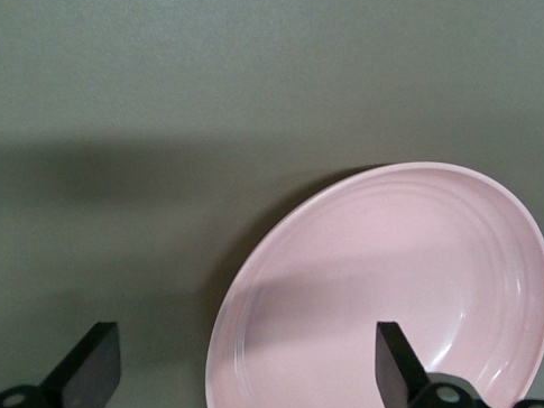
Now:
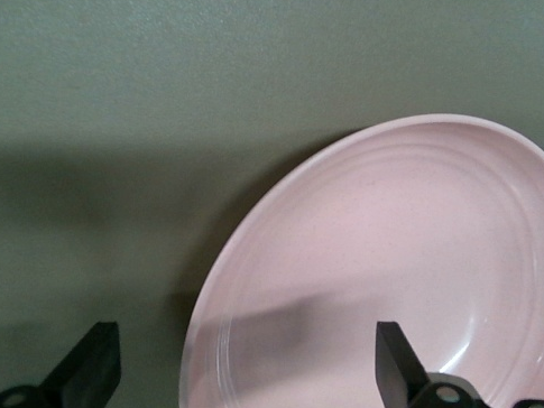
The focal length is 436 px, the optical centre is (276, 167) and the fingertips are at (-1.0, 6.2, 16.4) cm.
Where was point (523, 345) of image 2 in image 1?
[495, 347]
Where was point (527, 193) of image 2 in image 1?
[499, 223]
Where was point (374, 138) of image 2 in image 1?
[370, 179]
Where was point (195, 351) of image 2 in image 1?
[227, 314]
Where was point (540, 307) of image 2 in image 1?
[509, 317]
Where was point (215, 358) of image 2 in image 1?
[240, 319]
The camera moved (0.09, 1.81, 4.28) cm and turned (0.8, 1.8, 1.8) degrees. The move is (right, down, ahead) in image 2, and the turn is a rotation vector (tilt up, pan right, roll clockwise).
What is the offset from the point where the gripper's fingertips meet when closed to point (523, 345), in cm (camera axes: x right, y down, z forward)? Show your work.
In image 1: (495, 347)
Lens distortion: small
Without the rotation = (495, 347) rotated by (-0.8, -1.8, -1.8) degrees = (485, 345)
Disparity in x = 485 - 523 = -38 px
Pixels from centre = 485 - 276 = 209 px
Depth = (focal length * move right - pixels from centre * move ahead) / disparity = (436 * 0.09 - 209 * 4.28) / (-38) = (39.24 - 894.52) / (-38) = -855.28 / (-38) = 22.5 cm
Right of the camera: about 12.9 cm
Down from the camera: about 9.3 cm
From the fingertips = (right, down, depth) - fingertips = (12.9, 9.3, 22.5) - (-1.0, 6.2, 16.4) = (13.9, 3.1, 6.1) cm
Between the fingers? no
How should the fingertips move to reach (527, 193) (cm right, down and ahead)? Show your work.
In image 1: (499, 223)
Lens distortion: small
Without the rotation = (499, 223) rotated by (-0.8, -1.8, -1.8) degrees = (484, 222)
Disparity in x = 484 - 527 = -43 px
Pixels from centre = 484 - 276 = 208 px
Depth = (focal length * move right - pixels from centre * move ahead) / disparity = (436 * 0.09 - 208 * 4.28) / (-43) = (39.24 - 890.24) / (-43) = -851 / (-43) = 19.8 cm
Right of the camera = (x - centre x) * depth / focal length = (527 - 276) * 19.8 / 436 = 11.4 cm
Down from the camera = (y - centre y) * depth / focal length = (193 - 167) * 19.8 / 436 = 1.2 cm
From the fingertips = (right, down, depth) - fingertips = (11.4, 1.2, 19.8) - (-1.0, 6.2, 16.4) = (12.4, -5.0, 3.4) cm
Between the fingers? no
